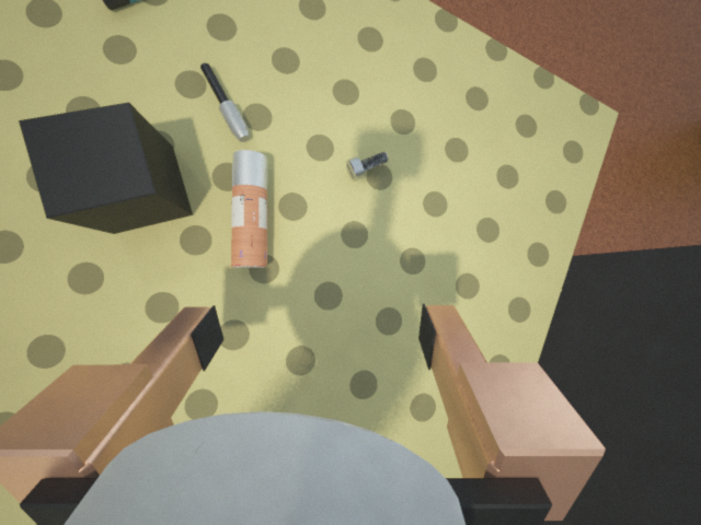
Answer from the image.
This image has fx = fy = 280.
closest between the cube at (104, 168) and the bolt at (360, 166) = cube
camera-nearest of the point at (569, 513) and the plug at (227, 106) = plug at (227, 106)
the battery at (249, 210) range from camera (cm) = 16.5
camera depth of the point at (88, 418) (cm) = 7.2
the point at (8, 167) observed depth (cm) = 16.5
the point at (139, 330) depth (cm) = 17.1
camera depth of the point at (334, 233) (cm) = 19.4
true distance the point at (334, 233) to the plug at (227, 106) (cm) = 10.5
